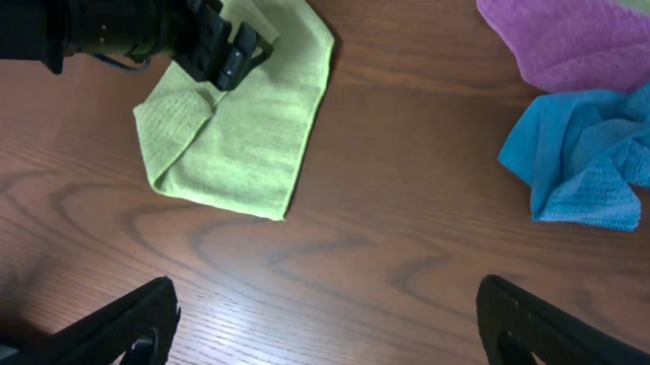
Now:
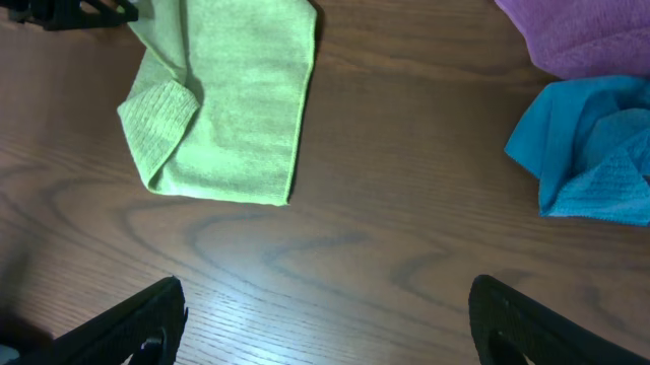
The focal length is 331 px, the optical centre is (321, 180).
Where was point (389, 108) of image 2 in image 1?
[388, 119]
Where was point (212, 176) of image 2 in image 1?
[215, 184]
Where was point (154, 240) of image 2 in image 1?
[159, 243]
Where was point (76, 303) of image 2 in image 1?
[79, 305]
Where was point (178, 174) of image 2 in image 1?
[183, 178]
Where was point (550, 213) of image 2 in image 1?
[542, 217]
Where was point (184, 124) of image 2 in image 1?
[194, 129]
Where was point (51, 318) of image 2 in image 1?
[54, 321]
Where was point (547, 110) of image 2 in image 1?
[537, 120]
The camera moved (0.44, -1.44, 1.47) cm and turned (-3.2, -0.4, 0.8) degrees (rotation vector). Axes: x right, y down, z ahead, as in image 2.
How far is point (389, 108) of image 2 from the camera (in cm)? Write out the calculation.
Same point in image 1: (388, 119)
Lens distortion: small
Without the rotation = (388, 119) rotated by (3.2, 0.4, -0.8) degrees = (390, 99)
Parallax in y = 99 - 108 = -9 px, too small to triangulate
Depth ≈ 36.0 cm
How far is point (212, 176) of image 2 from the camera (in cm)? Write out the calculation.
Same point in image 1: (215, 184)
Lens distortion: small
Without the rotation = (215, 184) rotated by (3.2, 0.4, -0.8) degrees = (217, 167)
Parallax in y = 167 - 176 = -9 px, too small to triangulate
Depth ≈ 38.0 cm
